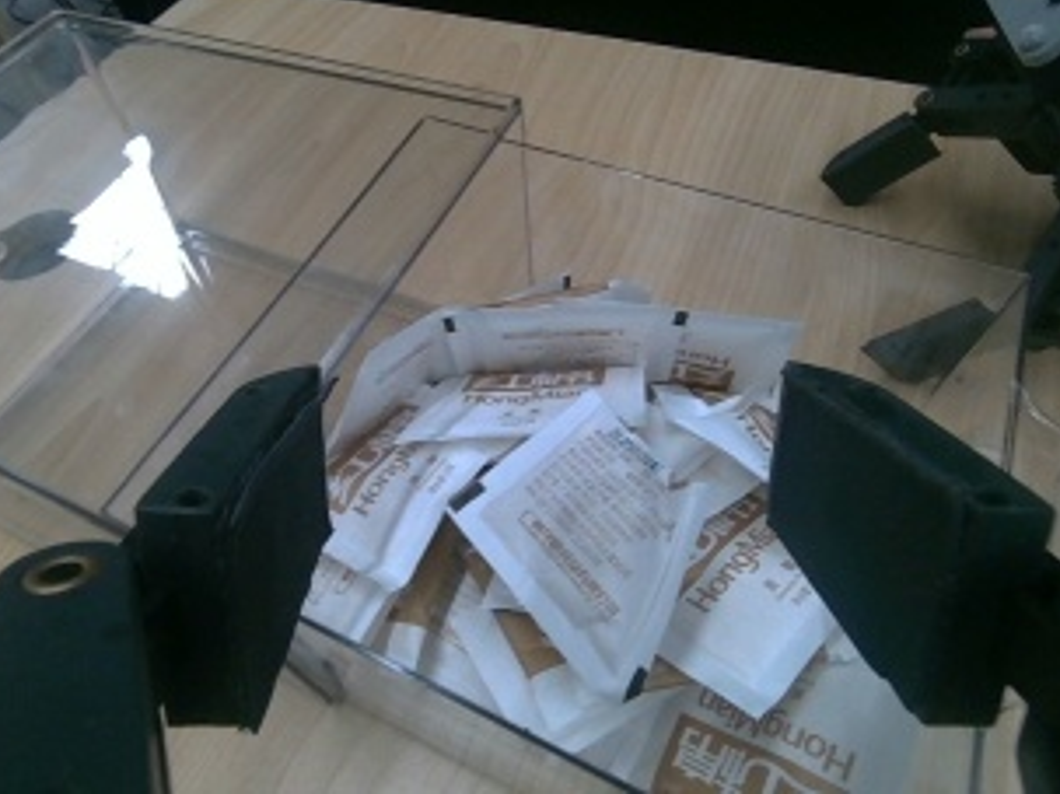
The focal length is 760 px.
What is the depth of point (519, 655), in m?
0.183
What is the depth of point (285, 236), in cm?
33.0
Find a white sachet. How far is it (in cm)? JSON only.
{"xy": [578, 529], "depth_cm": 17.6}
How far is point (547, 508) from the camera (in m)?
0.183
